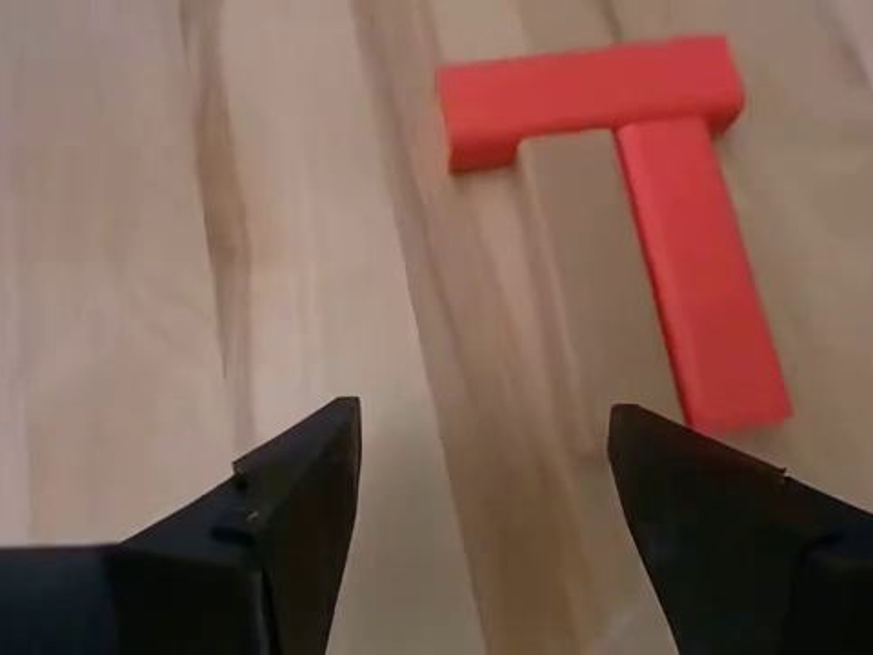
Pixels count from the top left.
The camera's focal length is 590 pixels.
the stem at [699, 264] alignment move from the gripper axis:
right by 0.05 meters, then up by 0.02 meters
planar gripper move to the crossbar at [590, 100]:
right by 0.03 meters, then up by 0.06 meters
